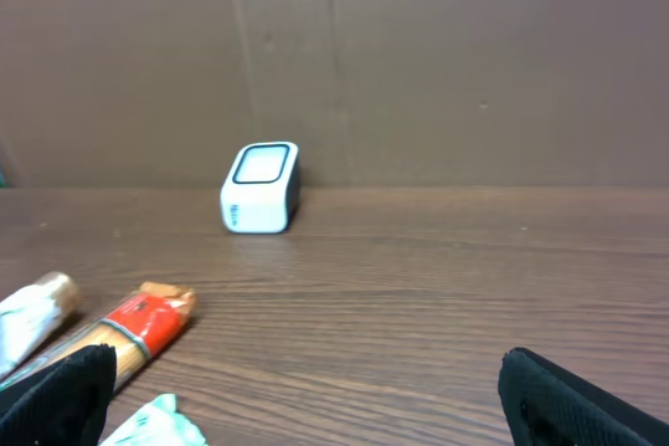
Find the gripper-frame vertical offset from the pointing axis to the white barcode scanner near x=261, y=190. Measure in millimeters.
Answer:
It's 110 mm down in the gripper's frame.
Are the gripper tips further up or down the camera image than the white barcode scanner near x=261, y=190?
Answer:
The gripper tips are further down in the camera image.
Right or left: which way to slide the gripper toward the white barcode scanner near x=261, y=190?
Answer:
I'm going with left.
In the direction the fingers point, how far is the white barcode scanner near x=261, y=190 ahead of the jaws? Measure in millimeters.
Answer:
Looks like 418 mm.
